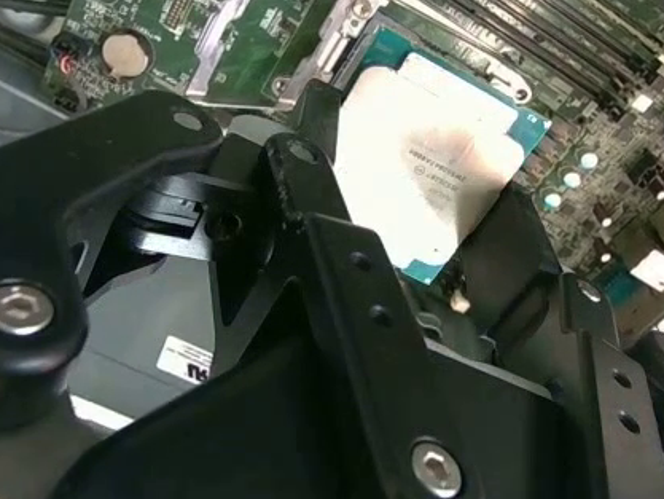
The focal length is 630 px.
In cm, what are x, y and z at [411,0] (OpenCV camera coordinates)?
(3.4, -10.6, 25.9)

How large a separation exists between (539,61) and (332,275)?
0.226 m

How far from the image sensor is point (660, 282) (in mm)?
300

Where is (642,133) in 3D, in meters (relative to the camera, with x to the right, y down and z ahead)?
(0.147, -0.055, 0.286)

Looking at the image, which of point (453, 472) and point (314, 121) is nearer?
point (453, 472)

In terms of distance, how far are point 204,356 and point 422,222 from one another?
0.124 m

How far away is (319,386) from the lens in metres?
0.076

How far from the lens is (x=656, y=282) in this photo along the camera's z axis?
11.81 inches

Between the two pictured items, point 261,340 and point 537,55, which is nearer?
point 261,340

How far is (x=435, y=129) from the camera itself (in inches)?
5.40

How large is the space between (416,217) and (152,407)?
111 millimetres

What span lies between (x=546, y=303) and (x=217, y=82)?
21.3cm

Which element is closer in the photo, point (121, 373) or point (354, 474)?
point (354, 474)

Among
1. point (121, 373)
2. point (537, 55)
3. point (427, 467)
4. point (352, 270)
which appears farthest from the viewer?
point (537, 55)

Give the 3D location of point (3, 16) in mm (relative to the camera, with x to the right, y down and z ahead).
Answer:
(-154, -109, 294)

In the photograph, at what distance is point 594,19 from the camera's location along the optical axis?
0.256 meters

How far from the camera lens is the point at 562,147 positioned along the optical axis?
29.4 centimetres

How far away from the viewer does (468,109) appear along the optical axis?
134mm

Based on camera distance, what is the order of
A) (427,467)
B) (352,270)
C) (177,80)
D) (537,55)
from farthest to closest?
(177,80) → (537,55) → (352,270) → (427,467)

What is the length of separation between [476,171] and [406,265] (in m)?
0.030

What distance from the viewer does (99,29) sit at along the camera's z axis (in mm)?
279

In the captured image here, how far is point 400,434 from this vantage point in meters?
0.065

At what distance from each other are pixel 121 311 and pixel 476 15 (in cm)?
18.6
